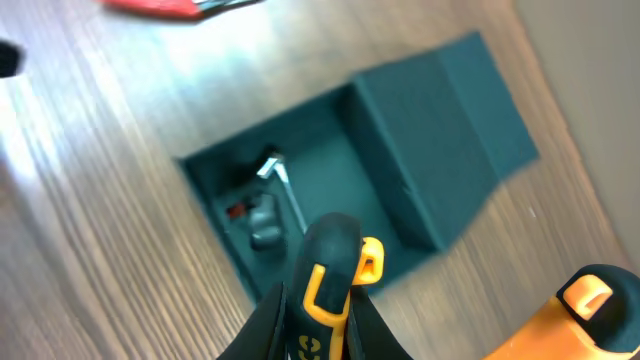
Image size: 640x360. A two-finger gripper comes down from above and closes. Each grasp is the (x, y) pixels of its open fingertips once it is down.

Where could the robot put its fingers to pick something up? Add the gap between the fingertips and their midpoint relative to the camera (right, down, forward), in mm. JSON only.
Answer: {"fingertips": [[193, 133], [224, 174]], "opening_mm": 52, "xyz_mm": [-113, -26, 339]}

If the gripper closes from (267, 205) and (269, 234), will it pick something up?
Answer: No

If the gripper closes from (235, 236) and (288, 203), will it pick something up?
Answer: Yes

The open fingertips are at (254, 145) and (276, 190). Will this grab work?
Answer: No

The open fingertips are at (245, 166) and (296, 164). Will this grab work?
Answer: Yes

